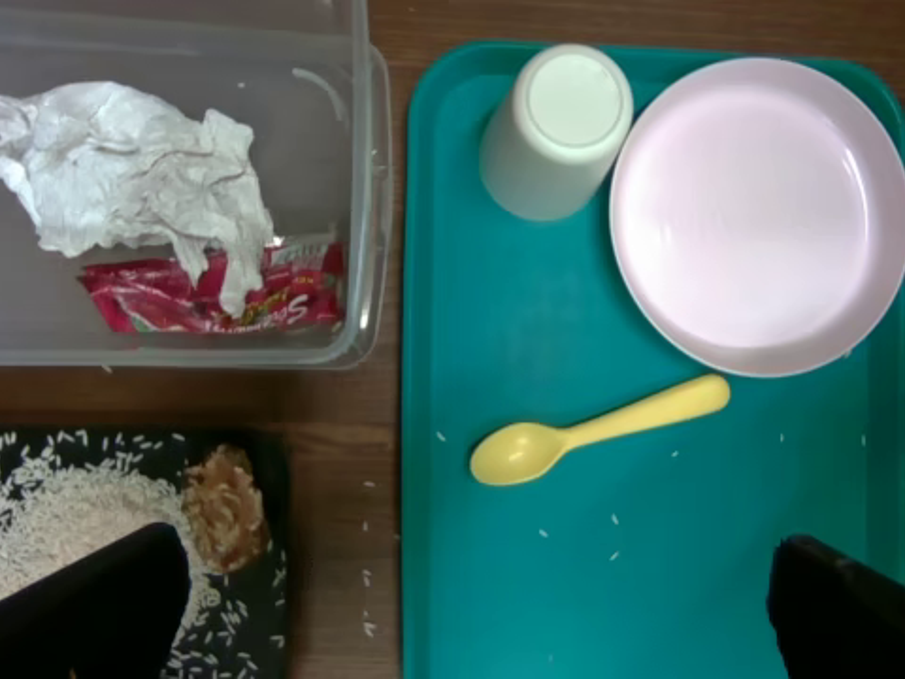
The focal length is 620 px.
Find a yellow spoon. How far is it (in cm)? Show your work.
Pixel: (519, 453)
Opposite edges: (472, 465), (728, 400)
Apparent size = √((728 - 472)² + (465 - 400)²) = 264 px
Real size ≈ 15.7 cm
Distance = focal length × real size / apparent size = 620 × 15.7 / 264 = 36.9 cm
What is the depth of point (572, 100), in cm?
28.0
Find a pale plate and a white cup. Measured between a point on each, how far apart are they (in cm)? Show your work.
Pale plate: pixel (762, 204), depth ≈ 37.5 cm
White cup: pixel (560, 121), depth ≈ 27.9 cm
Offset across the image ≈ 13.8 cm
Depth offset = 37.5 - 27.9 = 9.6 cm
Straight-line distance = √(offset across the image² + depth offset²) = √(13.8² + 9.6²) = 16.8 cm
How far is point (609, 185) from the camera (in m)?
0.37
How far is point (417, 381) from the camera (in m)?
0.35
